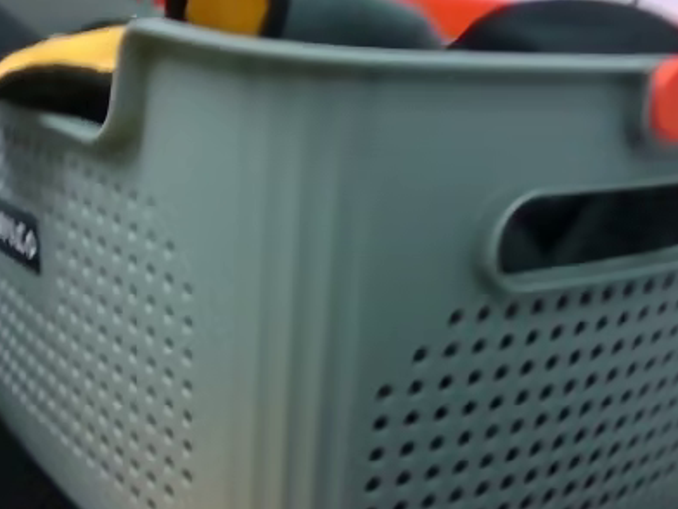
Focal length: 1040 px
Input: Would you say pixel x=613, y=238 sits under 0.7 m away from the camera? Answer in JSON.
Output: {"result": true}
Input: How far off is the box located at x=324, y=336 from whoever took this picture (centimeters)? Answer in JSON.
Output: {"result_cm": 28.2}
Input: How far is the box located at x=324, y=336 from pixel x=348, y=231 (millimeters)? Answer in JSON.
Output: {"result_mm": 31}
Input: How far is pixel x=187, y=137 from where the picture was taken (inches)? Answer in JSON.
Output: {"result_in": 11.3}
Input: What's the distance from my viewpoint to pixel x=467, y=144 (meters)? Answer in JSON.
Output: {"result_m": 0.273}
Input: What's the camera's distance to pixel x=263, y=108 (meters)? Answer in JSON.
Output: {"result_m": 0.262}
